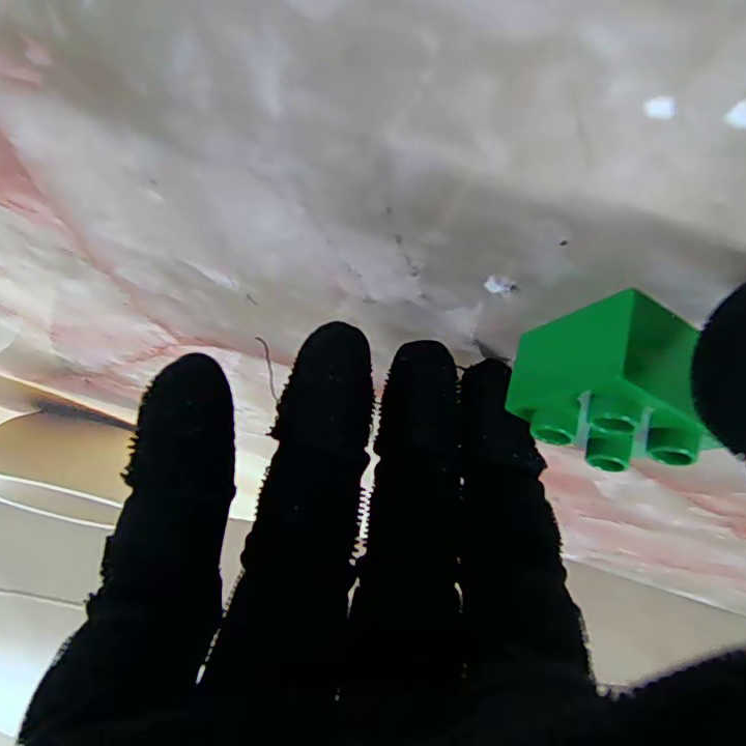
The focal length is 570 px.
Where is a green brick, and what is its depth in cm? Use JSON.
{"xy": [599, 390], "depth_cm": 9.3}
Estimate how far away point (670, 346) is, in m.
0.100
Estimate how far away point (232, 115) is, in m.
0.098
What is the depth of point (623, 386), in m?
0.091
